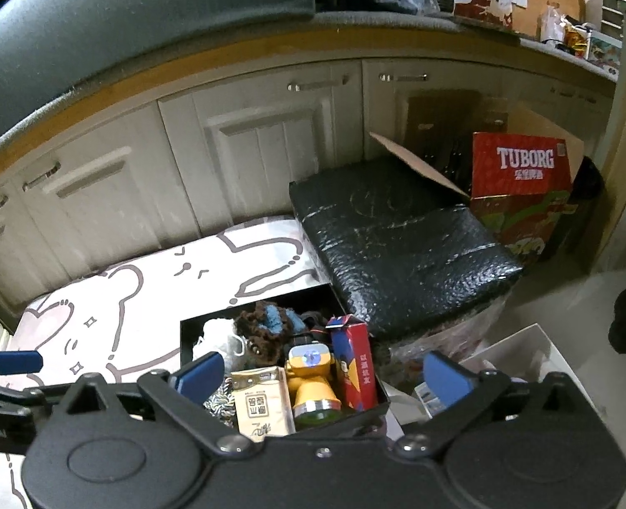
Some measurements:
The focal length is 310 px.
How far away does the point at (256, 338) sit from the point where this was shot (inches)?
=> About 11.9 inches from the camera.
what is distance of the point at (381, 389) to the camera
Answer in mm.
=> Maybe 272 millimeters.
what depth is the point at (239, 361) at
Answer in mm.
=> Somewhere near 312 millimeters.
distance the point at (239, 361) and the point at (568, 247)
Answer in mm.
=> That's roughly 898 millimeters.
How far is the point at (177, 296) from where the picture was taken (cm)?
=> Maybe 48.7 centimeters.
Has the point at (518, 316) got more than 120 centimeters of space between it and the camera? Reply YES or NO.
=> NO
